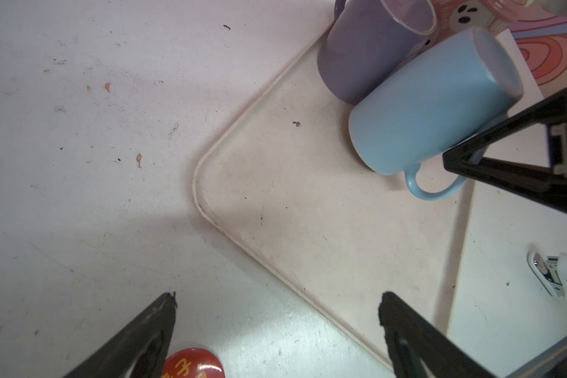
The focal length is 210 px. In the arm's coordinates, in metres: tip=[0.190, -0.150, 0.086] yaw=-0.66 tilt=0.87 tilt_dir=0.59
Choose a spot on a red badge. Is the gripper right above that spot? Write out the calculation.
Red badge: at (192, 363)
Where the gripper would land: (239, 290)
Gap right in the picture ≈ -0.029 m
Gap up in the picture ≈ -0.038 m
Picture right, in the arm's axes = (cos(yaw), sin(yaw)) = (cos(-0.66), sin(-0.66)) = (0.790, -0.613)
Picture up, in the arm's axes = (-sin(yaw), cos(yaw)) = (0.613, 0.790)
Move = gap right × picture right + gap up × picture up = -0.029 × (0.790, -0.613) + (-0.038) × (0.613, 0.790) = (-0.046, -0.012) m
New position = tip + move = (0.190, -0.150) + (-0.046, -0.012) = (0.144, -0.162) m
Length of the move = √((-0.046)² + (-0.012)²) = 0.048 m
Lined up (within 0.02 m)? 0.048 ≥ 0.02, so no
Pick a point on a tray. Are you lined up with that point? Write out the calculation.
Tray: at (333, 223)
Where the gripper would land: (239, 290)
Gap right in the picture ≈ 0.086 m
Gap up in the picture ≈ 0.052 m
Picture right, in the arm's axes = (cos(yaw), sin(yaw)) = (cos(-0.66), sin(-0.66)) = (0.790, -0.613)
Picture up, in the arm's axes = (-sin(yaw), cos(yaw)) = (0.613, 0.790)
Move = gap right × picture right + gap up × picture up = 0.086 × (0.790, -0.613) + 0.052 × (0.613, 0.790) = (0.100, -0.012) m
New position = tip + move = (0.190, -0.150) + (0.100, -0.012) = (0.290, -0.162) m
Length of the move = √(0.100² + (-0.012)²) = 0.101 m
Lined up (within 0.02 m)? 0.101 ≥ 0.02, so no
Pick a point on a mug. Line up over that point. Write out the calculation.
Mug: at (456, 88)
Where the gripper would land: (239, 290)
Gap right in the picture ≈ 0.125 m
Gap up in the picture ≈ 0.126 m
Picture right, in the arm's axes = (cos(yaw), sin(yaw)) = (cos(-0.66), sin(-0.66)) = (0.790, -0.613)
Picture up, in the arm's axes = (-sin(yaw), cos(yaw)) = (0.613, 0.790)
Move = gap right × picture right + gap up × picture up = 0.125 × (0.790, -0.613) + 0.126 × (0.613, 0.790) = (0.176, 0.023) m
New position = tip + move = (0.190, -0.150) + (0.176, 0.023) = (0.366, -0.127) m
Length of the move = √(0.176² + 0.023²) = 0.177 m
Lined up before moving (within 0.02 m)? 0.177 ≥ 0.02, so no
